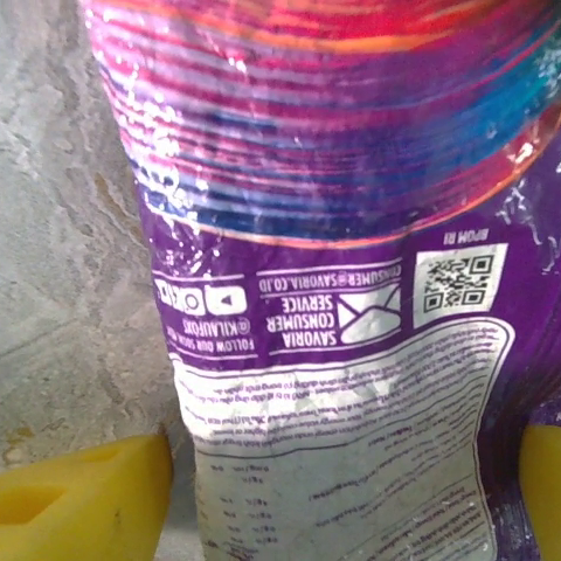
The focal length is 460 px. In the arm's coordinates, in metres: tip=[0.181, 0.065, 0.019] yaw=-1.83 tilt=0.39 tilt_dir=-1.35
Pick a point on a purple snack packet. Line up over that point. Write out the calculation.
Purple snack packet: pixel (360, 385)
Where the gripper would land: (340, 453)
Offset right in the picture ≈ -0.004 m
Offset up in the picture ≈ 0.027 m
Picture right, in the arm's axes = (cos(yaw), sin(yaw)) = (cos(-1.83), sin(-1.83)) = (-0.256, -0.967)
Picture up, in the arm's axes = (-sin(yaw), cos(yaw)) = (0.967, -0.256)
Move = offset right × picture right + offset up × picture up = -0.004 × (-0.256, -0.967) + 0.027 × (0.967, -0.256) = (0.027, -0.003) m
Target = tip + move = (0.181, 0.065) + (0.027, -0.003) = (0.208, 0.062) m
Length of the move = √(0.027² + (-0.003)²) = 0.027 m
Lined up to begin with (within 0.02 m)? 0.027 ≥ 0.02, so no
